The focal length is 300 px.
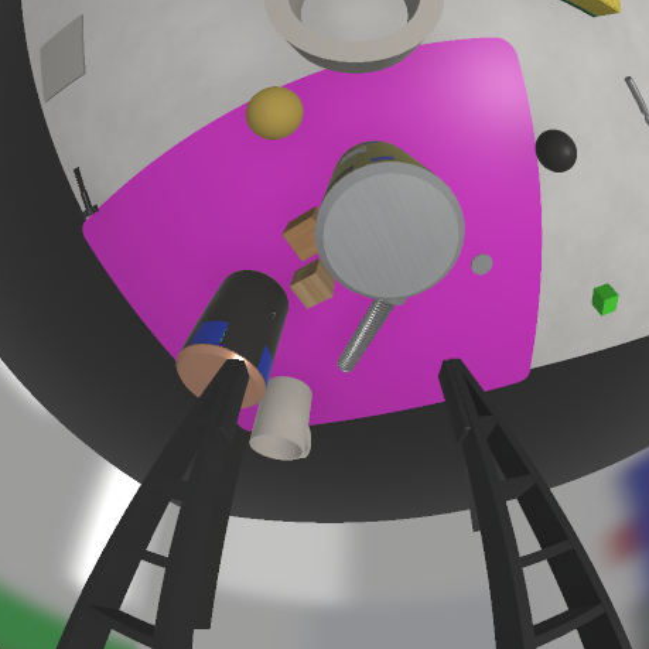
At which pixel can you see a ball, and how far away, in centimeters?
(275,113), 15.3 centimeters

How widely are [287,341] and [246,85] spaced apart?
0.257m

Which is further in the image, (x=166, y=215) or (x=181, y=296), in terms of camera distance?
(x=181, y=296)

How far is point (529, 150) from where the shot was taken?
0.564ft

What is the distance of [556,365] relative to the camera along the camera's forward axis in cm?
138.1

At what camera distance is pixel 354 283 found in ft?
0.438

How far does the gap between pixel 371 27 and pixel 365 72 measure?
1.56 inches

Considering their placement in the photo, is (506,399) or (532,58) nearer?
(532,58)

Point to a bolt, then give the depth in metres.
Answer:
(366, 332), 0.281 metres

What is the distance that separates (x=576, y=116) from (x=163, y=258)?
0.414 m

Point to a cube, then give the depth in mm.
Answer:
(313, 283), 247 mm

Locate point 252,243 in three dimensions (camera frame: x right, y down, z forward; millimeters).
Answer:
(-66, -72, 257)

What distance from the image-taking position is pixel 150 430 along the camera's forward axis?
232.0cm

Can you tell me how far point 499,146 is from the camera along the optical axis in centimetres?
17.6

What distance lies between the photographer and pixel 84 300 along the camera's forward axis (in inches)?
53.94

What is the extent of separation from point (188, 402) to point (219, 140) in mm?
2014

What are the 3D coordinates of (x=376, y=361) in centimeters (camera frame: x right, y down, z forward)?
(6.0, 4.3, 33.9)

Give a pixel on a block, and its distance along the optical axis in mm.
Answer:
(303, 234), 218 mm

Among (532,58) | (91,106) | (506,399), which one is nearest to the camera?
(532,58)

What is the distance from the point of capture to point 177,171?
0.703ft

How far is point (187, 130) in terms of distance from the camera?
193 mm

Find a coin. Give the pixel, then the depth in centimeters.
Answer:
[481, 263], 24.4 centimeters

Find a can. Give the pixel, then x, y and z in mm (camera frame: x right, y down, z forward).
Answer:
(388, 224), at (25, -41, 114)
